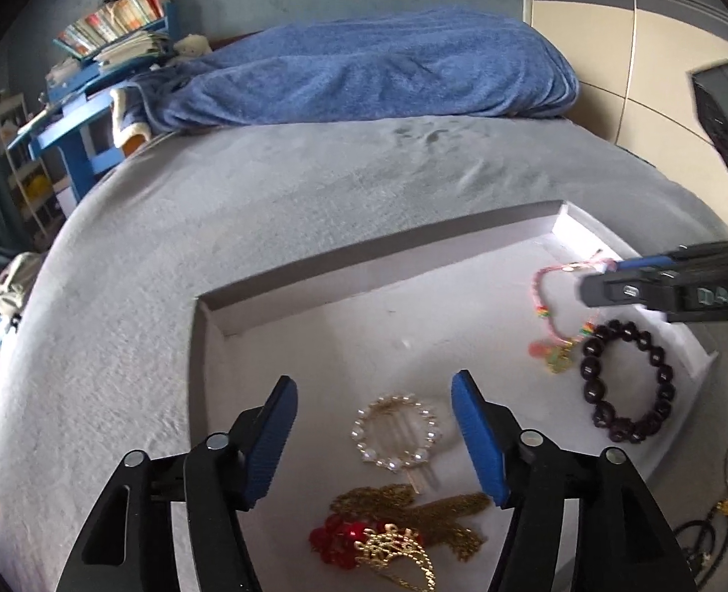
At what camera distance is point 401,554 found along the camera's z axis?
7.8cm

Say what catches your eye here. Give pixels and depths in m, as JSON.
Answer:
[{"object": "grey bed", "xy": [276, 183], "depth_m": 0.344}, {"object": "round pearl-and-gold hair clip", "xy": [394, 433], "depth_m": 0.127}, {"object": "shallow white cardboard tray", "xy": [376, 252], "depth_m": 0.183}, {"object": "red flower ornament", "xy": [340, 542], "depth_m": 0.088}]

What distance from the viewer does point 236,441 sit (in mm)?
75

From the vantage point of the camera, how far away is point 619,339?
0.151m

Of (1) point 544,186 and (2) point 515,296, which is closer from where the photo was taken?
(2) point 515,296

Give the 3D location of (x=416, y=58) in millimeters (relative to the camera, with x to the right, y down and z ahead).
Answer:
(140, -669, 667)

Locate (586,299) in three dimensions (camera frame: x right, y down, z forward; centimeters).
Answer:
(12.1, 0.1, 13.6)

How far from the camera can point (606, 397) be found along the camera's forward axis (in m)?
0.125

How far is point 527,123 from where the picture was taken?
0.649 m

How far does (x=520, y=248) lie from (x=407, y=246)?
0.103m

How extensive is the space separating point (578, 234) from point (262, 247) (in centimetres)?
27.1

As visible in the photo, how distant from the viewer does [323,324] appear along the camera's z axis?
180mm

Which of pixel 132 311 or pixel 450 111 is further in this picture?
pixel 450 111

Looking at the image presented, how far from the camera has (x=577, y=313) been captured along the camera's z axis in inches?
6.79

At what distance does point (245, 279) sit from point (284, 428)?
3.70 inches

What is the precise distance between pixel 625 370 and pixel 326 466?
0.182 metres

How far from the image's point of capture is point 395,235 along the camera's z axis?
0.181 m

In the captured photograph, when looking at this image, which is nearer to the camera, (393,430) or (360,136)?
(393,430)
